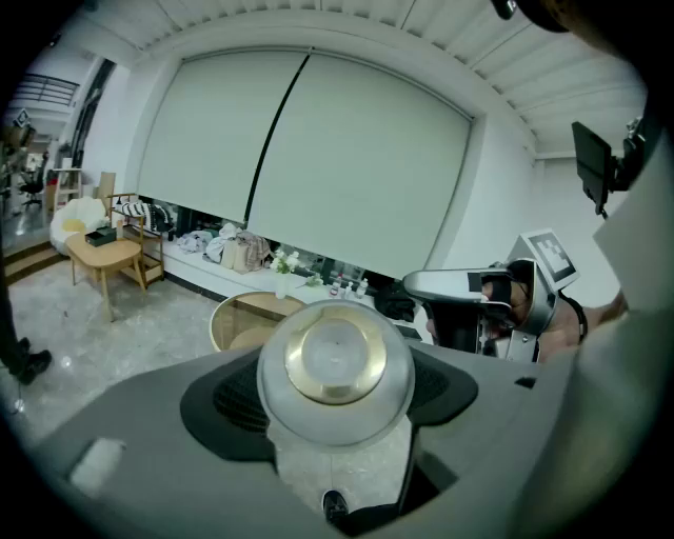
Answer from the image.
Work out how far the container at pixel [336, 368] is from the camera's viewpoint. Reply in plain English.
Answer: It's about 0.075 metres away.
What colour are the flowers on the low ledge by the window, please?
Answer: White
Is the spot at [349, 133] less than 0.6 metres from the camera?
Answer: No
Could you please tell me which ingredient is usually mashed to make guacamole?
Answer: Avocado
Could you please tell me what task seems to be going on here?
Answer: Possibly testing or operating a gripper
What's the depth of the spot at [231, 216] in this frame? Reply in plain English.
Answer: Approximately 1.267 metres.
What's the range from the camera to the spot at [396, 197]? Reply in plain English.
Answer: Depth: 1.284 metres.
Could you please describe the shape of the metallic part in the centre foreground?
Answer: It is round, with a ring around its middle.
